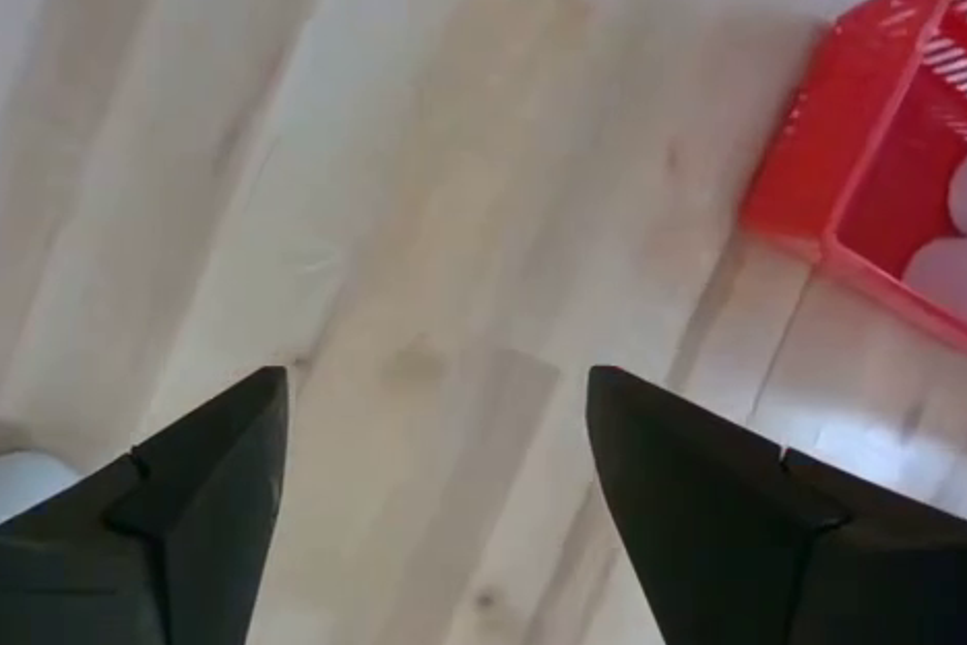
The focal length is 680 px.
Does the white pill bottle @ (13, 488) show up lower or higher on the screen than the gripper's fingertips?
lower
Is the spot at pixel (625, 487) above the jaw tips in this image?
no
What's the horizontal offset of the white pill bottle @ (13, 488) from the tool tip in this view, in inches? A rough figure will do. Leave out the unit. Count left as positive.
5
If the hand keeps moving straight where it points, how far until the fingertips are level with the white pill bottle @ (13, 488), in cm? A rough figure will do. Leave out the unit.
6
